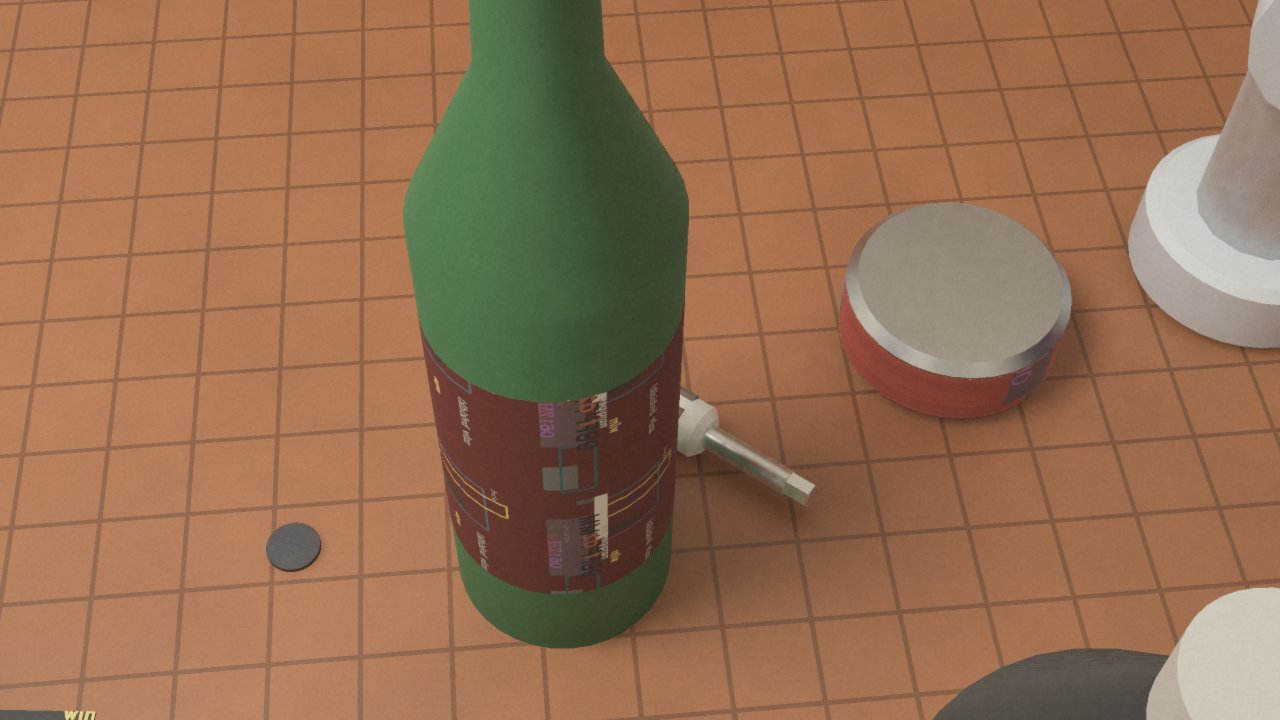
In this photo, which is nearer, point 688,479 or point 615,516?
point 615,516

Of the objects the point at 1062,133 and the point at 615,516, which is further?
the point at 1062,133

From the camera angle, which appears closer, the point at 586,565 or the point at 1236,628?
the point at 1236,628

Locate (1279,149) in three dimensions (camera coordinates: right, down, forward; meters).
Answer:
(0.228, -0.075, 0.579)

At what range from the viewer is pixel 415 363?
2.066 ft

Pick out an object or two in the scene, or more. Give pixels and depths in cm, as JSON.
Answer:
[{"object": "coin", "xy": [293, 547], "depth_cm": 57.9}]

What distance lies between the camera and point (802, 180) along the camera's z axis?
0.688 meters

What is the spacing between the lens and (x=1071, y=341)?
639 mm

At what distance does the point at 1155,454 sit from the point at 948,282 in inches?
3.96

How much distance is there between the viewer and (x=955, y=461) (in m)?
0.606

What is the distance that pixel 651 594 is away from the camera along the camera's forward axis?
56.0cm

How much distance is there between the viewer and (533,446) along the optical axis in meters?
0.456

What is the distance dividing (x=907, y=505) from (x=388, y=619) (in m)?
0.191

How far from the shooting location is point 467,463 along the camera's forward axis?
48.1 cm

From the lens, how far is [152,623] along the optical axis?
0.563 meters

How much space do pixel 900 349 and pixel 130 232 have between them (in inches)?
12.48

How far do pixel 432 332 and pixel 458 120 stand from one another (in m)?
0.068

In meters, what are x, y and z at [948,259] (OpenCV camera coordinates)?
(0.117, -0.038, 0.618)
